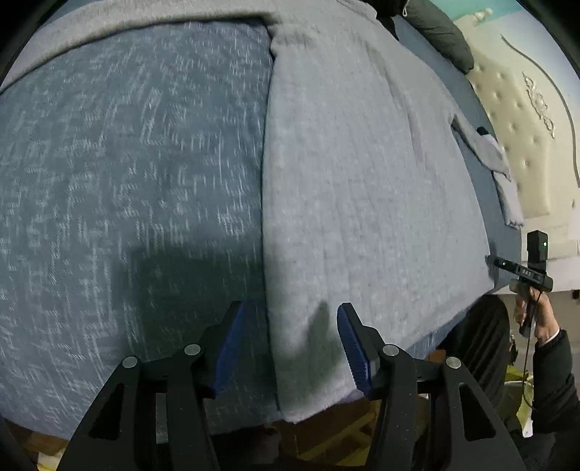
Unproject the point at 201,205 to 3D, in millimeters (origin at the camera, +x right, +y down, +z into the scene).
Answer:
(-51, -23, 118)

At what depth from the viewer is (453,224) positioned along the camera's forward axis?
0.268 meters

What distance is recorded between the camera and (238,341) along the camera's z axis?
0.308 ft

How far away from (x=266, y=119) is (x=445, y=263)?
26.8 centimetres

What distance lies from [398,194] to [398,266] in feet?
0.243

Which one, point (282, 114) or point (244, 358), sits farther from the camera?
point (282, 114)

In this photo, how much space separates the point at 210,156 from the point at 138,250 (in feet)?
0.230

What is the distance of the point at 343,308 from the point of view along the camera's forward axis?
109 mm

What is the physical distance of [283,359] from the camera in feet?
0.416

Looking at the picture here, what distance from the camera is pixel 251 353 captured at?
0.123 meters

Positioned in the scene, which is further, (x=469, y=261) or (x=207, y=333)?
(x=469, y=261)

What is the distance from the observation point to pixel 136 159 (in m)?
0.100

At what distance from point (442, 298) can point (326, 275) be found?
19.2cm

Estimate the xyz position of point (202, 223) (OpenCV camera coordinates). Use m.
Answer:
(-0.049, -0.013, 0.117)

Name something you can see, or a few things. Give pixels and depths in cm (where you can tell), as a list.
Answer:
- light grey ribbed sweater (355,174): 17.6 cm
- blue bed cover (127,174): 9.7 cm
- cream tufted headboard (525,119)

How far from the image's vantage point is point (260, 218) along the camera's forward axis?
0.443 ft

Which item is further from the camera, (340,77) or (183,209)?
(340,77)

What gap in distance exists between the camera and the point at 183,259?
11.1 centimetres
